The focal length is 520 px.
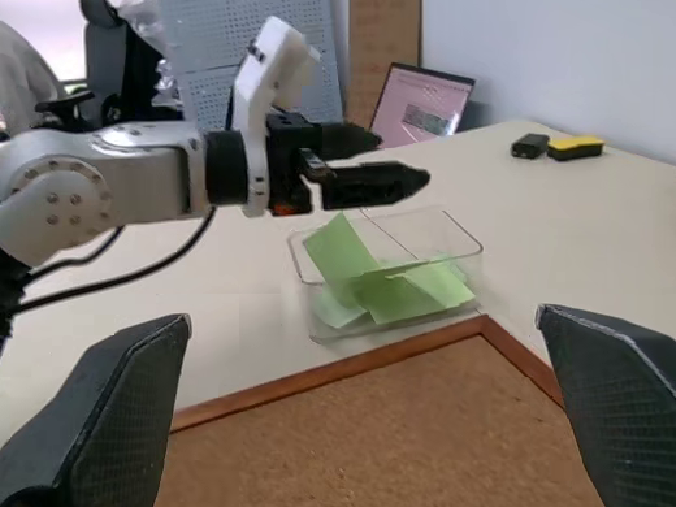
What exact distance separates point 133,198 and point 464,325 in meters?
0.243

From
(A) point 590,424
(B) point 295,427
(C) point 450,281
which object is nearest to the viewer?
(A) point 590,424

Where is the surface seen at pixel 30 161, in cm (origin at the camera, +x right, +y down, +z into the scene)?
(-15.7, -4.7, 25.5)

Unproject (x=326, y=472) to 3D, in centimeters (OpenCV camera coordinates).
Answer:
(-0.6, 11.9, 27.4)

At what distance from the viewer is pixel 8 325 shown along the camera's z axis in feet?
0.968

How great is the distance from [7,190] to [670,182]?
648mm

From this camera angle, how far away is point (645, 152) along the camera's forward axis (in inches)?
28.30

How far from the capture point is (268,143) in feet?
1.011

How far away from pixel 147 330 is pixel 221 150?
0.773ft

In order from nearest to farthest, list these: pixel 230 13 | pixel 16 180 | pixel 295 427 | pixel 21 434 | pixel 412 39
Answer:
1. pixel 21 434
2. pixel 16 180
3. pixel 295 427
4. pixel 412 39
5. pixel 230 13

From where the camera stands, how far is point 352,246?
42.6 centimetres

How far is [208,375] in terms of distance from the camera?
360mm

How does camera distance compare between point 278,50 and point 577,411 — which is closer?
point 577,411

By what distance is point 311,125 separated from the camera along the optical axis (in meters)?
0.327

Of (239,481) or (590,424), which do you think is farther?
(239,481)

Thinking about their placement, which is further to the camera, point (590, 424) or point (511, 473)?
point (511, 473)

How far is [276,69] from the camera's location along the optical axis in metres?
0.285

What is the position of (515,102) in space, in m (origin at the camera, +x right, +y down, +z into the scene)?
(0.308, -0.263, 0.910)

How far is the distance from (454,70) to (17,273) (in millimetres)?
947

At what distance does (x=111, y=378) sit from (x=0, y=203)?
0.245 m

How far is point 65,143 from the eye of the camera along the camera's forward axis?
27.3 cm

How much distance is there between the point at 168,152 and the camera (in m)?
0.289

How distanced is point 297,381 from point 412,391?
0.250ft
